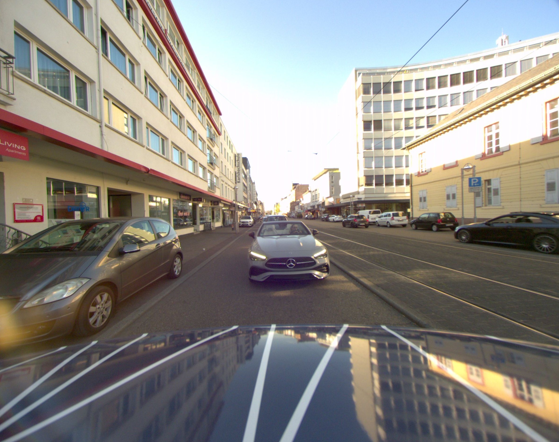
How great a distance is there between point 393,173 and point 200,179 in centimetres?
3256

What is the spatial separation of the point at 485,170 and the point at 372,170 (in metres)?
21.5

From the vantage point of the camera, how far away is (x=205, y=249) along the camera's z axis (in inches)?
439

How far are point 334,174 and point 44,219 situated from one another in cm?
5733

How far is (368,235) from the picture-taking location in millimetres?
14878

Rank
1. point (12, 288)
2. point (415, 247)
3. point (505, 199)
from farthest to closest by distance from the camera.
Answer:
point (505, 199) > point (415, 247) > point (12, 288)

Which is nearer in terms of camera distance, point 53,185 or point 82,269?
point 82,269

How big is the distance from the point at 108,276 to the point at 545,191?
21076 mm

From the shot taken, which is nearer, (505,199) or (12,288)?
(12,288)

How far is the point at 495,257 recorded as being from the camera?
291 inches

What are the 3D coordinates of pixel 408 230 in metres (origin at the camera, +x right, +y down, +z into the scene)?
(11.33, 0.84, 19.13)

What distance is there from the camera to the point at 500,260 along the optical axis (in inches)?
268

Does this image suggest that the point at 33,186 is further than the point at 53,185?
No

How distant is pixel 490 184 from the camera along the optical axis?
1683 centimetres

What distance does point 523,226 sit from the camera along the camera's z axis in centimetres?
858

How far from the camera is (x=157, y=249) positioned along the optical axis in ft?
15.0

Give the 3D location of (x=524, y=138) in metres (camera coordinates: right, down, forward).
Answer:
(15.73, -5.32, 14.13)

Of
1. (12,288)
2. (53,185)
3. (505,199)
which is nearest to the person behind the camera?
(12,288)

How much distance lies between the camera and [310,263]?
4.37m

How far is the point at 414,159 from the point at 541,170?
1170cm

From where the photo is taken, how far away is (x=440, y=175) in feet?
68.5

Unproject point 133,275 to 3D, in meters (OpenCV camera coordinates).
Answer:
(-2.51, 0.94, 3.63)

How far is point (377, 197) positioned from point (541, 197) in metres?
24.6
